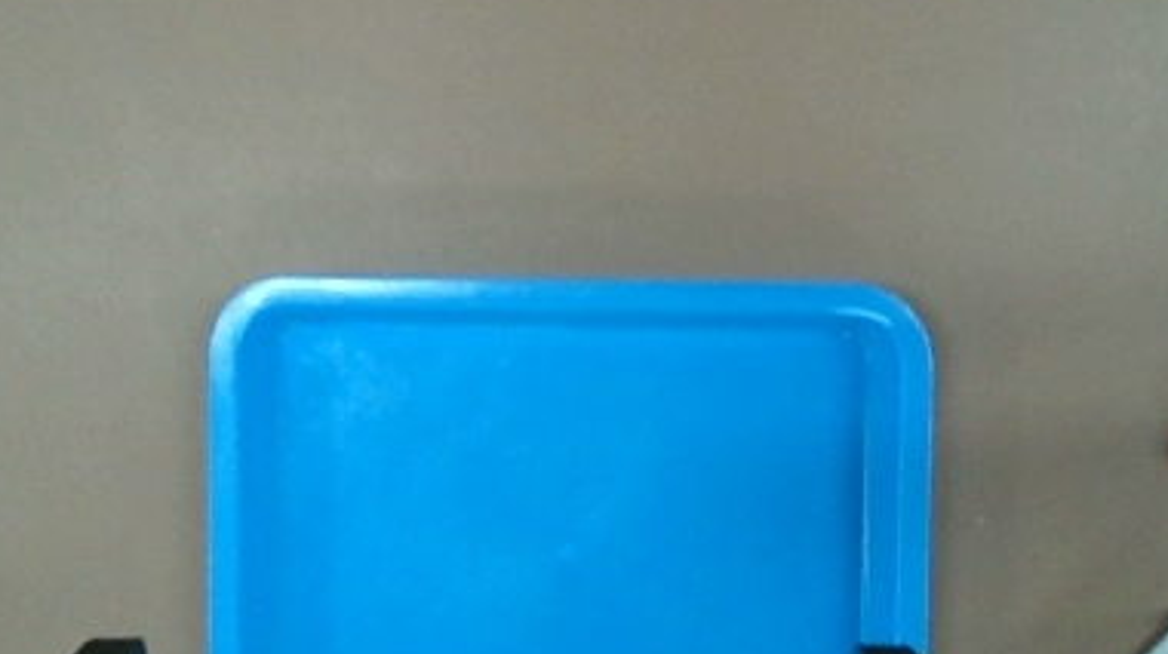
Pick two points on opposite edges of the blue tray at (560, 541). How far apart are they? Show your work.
Real size ≈ 33.2 cm
Edges: (211, 564), (927, 570)
Apparent size = √((927 - 211)² + (570 - 564)²) = 716 px
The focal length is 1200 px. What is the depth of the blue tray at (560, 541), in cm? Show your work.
Depth = focal length × real size / apparent size = 1200 × 33.2 / 716 = 55.6 cm
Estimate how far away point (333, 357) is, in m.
0.580
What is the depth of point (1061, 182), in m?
0.566
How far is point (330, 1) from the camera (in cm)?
58.1
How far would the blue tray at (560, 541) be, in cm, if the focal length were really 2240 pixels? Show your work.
Depth = focal length × real size / apparent size = 2240 × 33.2 / 716 = 103.9 cm
